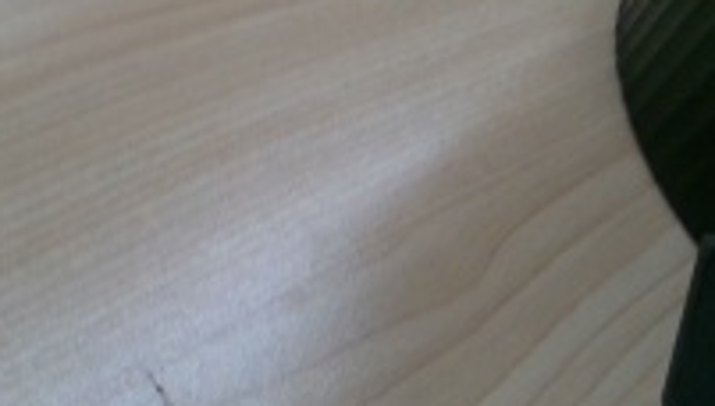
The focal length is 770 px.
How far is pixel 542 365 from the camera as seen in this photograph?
6.87 inches

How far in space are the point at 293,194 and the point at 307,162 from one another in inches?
0.40

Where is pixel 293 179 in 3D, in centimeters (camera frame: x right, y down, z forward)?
(-1.5, -0.5, 18.2)

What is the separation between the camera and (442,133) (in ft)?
0.66

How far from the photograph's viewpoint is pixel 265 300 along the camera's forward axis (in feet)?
0.53

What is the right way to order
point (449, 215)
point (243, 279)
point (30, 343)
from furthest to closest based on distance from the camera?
point (449, 215) → point (243, 279) → point (30, 343)

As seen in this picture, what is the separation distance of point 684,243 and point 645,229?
11 mm

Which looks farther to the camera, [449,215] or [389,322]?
[449,215]

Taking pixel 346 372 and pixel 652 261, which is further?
pixel 652 261

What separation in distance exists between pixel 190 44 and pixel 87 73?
0.090 ft

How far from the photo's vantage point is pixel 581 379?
17.5 cm

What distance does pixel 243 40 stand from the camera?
20.0cm

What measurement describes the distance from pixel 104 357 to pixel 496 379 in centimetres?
8.3

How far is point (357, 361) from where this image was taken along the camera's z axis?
0.16 metres

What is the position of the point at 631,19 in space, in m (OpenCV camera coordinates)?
(0.073, -0.049, 0.229)

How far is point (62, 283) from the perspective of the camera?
15.2 cm

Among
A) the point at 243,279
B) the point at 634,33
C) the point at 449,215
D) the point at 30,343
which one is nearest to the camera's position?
the point at 30,343

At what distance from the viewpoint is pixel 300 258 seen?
0.17 meters

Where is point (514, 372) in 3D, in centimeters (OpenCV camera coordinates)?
(3.3, 3.7, 17.1)

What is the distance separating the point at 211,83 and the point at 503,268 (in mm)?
83

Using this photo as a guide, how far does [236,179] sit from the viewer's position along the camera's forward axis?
17.7 cm

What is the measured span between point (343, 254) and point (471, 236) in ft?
0.11

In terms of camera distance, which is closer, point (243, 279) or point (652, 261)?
point (243, 279)
